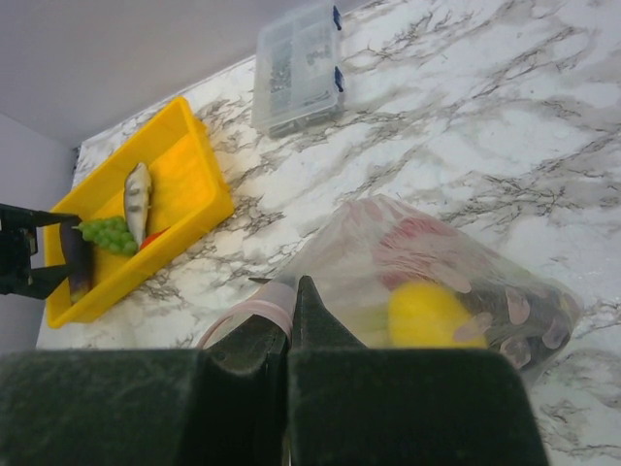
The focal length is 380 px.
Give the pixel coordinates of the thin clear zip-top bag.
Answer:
(504,282)

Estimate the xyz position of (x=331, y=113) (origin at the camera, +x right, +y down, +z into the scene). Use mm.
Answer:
(26, -174, 545)

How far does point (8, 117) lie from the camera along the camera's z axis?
80.1 cm

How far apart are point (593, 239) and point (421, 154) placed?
199 mm

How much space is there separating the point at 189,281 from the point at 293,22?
436 mm

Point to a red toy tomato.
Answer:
(417, 248)

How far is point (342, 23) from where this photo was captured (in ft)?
1.981

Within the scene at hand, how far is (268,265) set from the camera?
0.517m

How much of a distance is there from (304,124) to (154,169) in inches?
12.49

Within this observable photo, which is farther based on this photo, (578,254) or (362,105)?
(362,105)

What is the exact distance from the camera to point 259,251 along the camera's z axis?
0.532 m

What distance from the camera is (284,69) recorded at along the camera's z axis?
0.587m

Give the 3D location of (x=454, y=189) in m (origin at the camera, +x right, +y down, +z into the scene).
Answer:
(0.161, -0.051, 0.431)

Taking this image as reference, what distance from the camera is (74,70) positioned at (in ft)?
2.284

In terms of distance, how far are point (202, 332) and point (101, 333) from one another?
0.733 feet

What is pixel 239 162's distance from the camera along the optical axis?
60.9 cm

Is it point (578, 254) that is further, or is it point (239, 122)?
point (239, 122)

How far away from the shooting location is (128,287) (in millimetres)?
611

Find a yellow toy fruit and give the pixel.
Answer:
[428, 316]

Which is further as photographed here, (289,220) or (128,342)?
(128,342)
